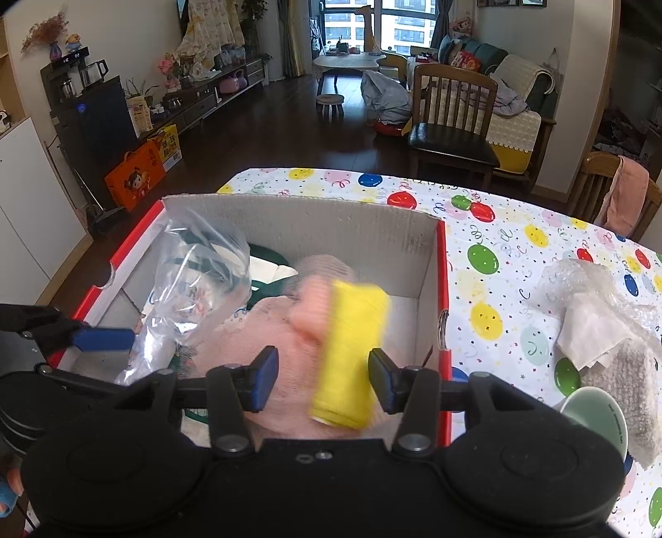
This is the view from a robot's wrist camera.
pixel of the table	(x=497, y=232)
